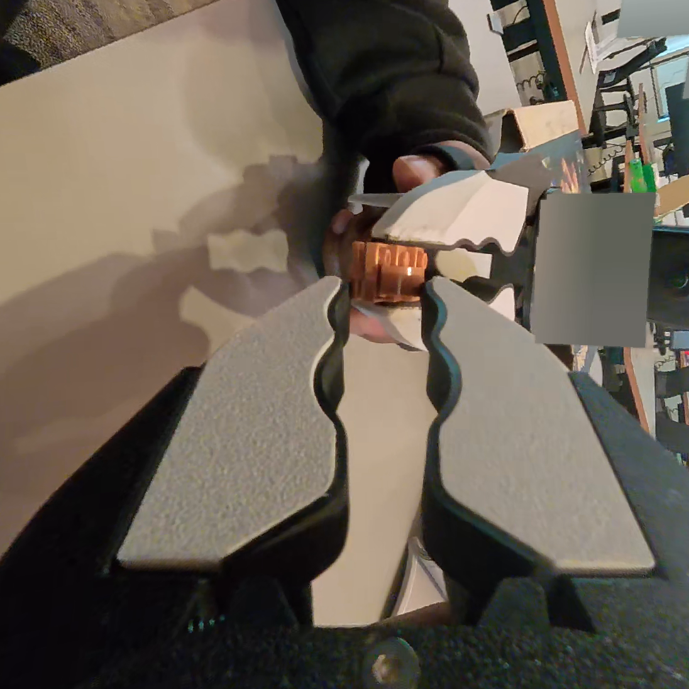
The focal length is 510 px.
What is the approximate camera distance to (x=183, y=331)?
216mm

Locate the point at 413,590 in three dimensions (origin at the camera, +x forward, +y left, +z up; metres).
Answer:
(0.320, -0.045, -0.152)

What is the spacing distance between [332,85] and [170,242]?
0.142 metres

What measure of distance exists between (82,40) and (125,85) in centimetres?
106.9

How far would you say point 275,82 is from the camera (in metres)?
0.274

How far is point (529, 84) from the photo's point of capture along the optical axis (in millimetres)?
3123

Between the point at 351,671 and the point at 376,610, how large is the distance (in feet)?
0.914

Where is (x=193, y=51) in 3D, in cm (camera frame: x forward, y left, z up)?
(23.1, 6.7, 13.4)

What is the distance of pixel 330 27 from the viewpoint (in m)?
0.269

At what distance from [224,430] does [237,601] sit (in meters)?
0.029

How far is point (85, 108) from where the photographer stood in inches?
7.49

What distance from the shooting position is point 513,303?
0.210 meters

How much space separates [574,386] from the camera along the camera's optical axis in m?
0.089

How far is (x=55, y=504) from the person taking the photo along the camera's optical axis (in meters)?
0.074

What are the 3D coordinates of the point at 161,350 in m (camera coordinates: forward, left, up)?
(0.207, 0.071, -0.002)

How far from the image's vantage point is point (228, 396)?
0.090 meters
